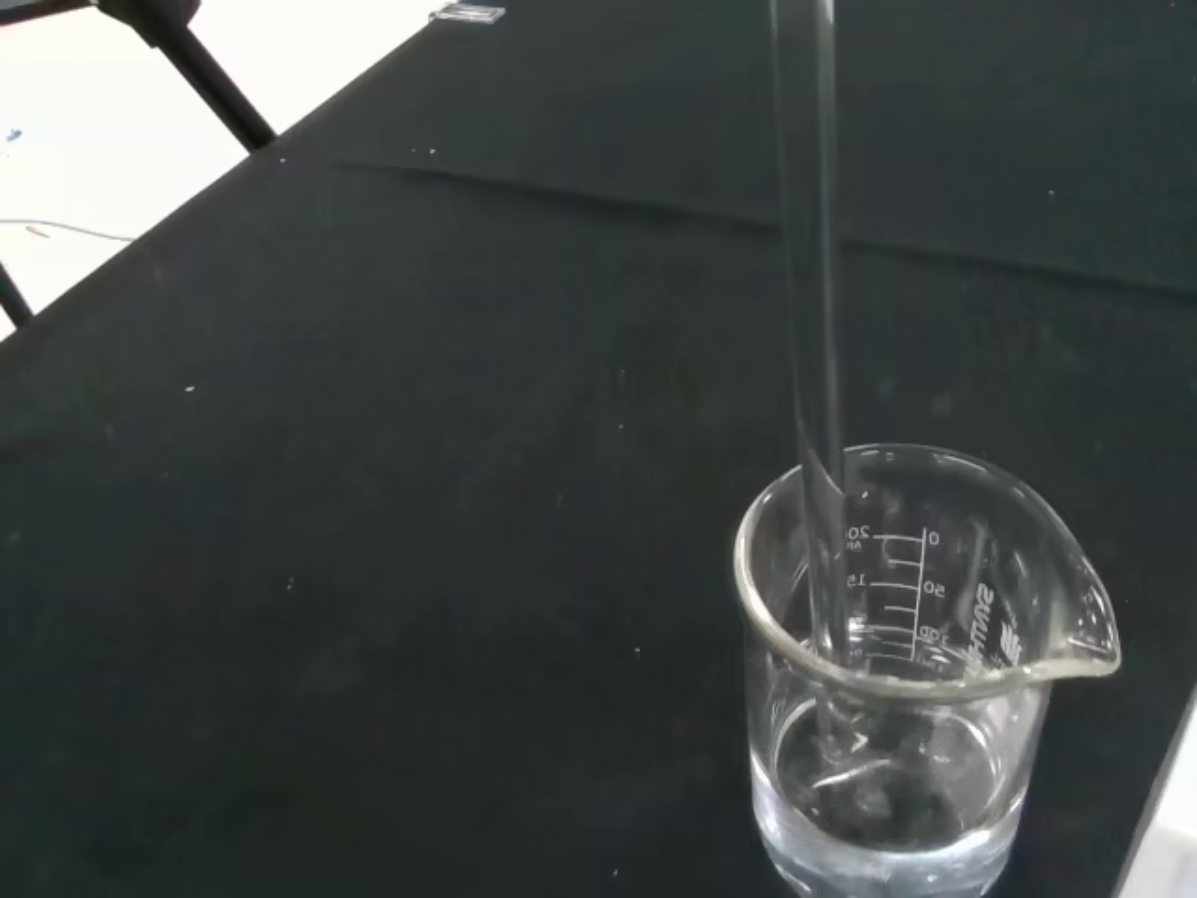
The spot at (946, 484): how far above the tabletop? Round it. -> About 9 centimeters
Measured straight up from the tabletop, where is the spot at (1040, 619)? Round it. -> About 8 centimeters
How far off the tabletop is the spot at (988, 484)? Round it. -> About 9 centimeters
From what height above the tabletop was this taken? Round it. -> About 28 centimeters
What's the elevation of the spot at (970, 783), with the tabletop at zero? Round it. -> About 4 centimeters
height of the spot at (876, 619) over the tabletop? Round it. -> About 4 centimeters
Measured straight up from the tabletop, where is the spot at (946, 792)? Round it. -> About 4 centimeters
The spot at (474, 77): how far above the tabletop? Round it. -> About 0 centimeters
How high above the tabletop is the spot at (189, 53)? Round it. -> About 4 centimeters
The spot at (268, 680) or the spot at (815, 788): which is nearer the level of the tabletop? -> The spot at (268, 680)
